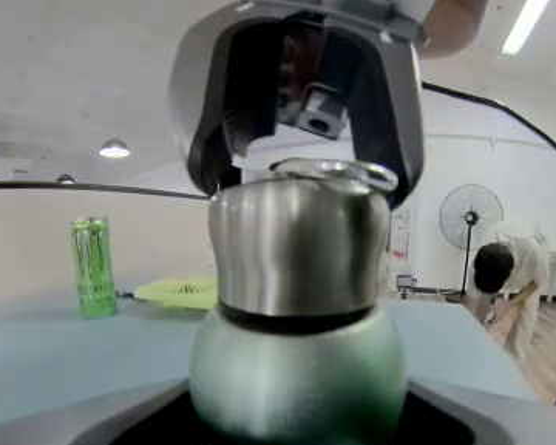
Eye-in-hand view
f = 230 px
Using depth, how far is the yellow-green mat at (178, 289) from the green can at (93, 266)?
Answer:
I'd say 12.9 centimeters.
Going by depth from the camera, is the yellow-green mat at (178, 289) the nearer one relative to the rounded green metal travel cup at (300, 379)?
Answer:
nope
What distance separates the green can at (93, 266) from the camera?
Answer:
About 28.1 centimeters.
